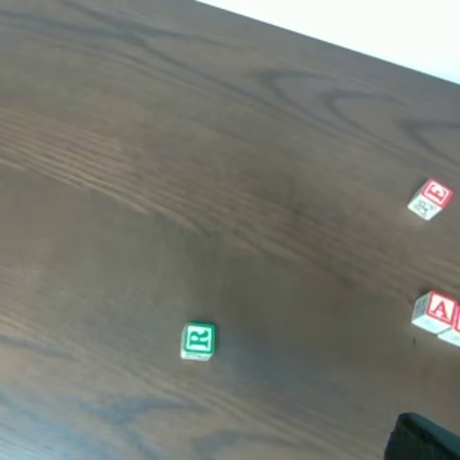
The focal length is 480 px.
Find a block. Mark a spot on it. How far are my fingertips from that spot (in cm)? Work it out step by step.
Where the fingertips would meet: at (156, 436), depth ≈ 9.5 cm
Block: at (435, 308), depth ≈ 49.6 cm
Forward = object depth − fingertip depth = 49.6 − 9.5 = 40.1 cm
Right of the fingertips ≈ 28.5 cm
Down from the fingertips ≈ 1.0 cm
Distance = √(forward² + right² + down²) = √(40.1² + 28.5² + 1.0²) = 49.2 cm
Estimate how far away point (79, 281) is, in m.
0.52
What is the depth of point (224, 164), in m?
0.58
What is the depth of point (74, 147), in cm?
58.3
